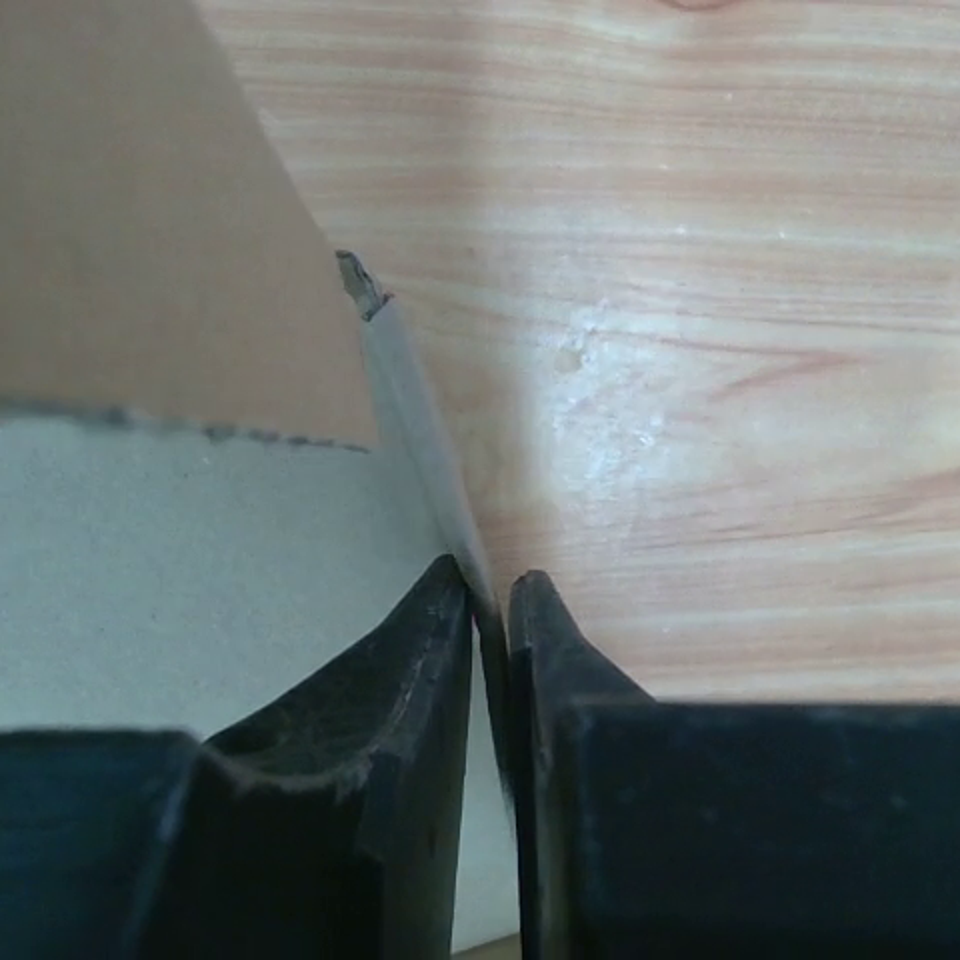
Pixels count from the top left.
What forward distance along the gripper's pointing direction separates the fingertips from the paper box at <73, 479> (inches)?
0.6
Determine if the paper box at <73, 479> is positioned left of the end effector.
yep
